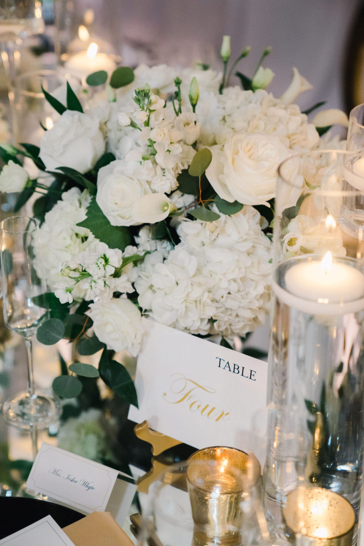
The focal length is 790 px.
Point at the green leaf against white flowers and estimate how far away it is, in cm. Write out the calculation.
Location: (105, 228)
Edges: (86, 211), (127, 245)
Size in the image = sqrt((127 - 86)**2 + (245 - 211)**2) = 53 px
True size ~ 6.8 cm
Depth = focal length * true size / size in the image = 790 * 6.8 / 53 = 101.4 cm
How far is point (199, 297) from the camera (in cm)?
97.5
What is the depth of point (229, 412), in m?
0.98
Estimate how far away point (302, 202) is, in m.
0.79
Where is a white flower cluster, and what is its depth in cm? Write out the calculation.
Location: (210, 277)
Edges: (145, 309), (270, 246)
Size in the image = sqrt((270 - 145)**2 + (309 - 246)**2) = 140 px
True size ~ 17.4 cm
Depth = focal length * true size / size in the image = 790 * 17.4 / 140 = 98.2 cm
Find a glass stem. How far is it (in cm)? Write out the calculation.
Location: (30, 368)
Edges: (28, 337), (32, 397)
Size in the image = sqrt((32 - 28)**2 + (397 - 337)**2) = 60 px
True size ~ 8.4 cm
Depth = focal length * true size / size in the image = 790 * 8.4 / 60 = 110.6 cm
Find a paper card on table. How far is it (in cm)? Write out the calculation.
Location: (197, 389)
Edges: (138, 358), (251, 416)
Size in the image = sqrt((251 - 138)**2 + (416 - 358)**2) = 127 px
True size ~ 16.1 cm
Depth = focal length * true size / size in the image = 790 * 16.1 / 127 = 100.1 cm
